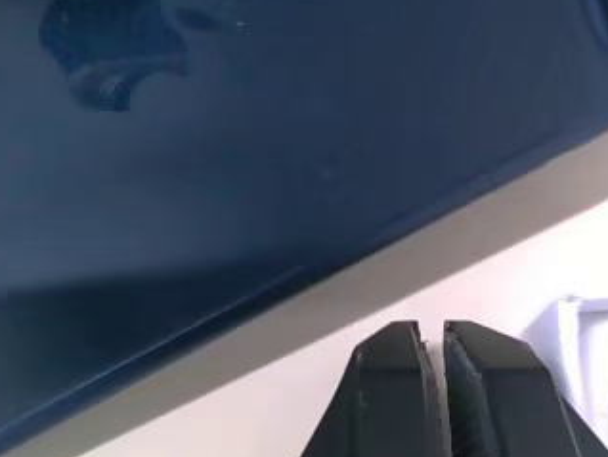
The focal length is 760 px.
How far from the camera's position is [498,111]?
0.107 metres

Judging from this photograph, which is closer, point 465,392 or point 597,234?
point 465,392

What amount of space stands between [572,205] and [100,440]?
0.241 ft

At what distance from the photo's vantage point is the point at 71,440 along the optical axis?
97mm

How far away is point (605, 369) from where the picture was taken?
0.094 meters

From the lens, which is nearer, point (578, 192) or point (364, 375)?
point (364, 375)

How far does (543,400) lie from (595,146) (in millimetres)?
55

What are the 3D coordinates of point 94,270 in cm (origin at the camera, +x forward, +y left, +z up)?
(9.9, 2.7, -0.6)

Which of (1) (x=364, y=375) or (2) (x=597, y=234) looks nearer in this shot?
(1) (x=364, y=375)

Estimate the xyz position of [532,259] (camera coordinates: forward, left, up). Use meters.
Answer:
(0.106, -0.033, -0.004)

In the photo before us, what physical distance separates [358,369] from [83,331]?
0.129 ft

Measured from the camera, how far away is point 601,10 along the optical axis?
11.0 cm

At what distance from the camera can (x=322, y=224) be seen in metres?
0.102

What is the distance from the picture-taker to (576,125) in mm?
108

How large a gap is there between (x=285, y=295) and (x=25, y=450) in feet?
0.125

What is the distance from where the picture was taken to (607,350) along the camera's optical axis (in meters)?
0.097

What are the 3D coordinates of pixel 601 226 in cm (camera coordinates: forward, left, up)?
(10.8, -4.4, 0.0)

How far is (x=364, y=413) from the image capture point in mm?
70

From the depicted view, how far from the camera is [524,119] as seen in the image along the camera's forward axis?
107mm
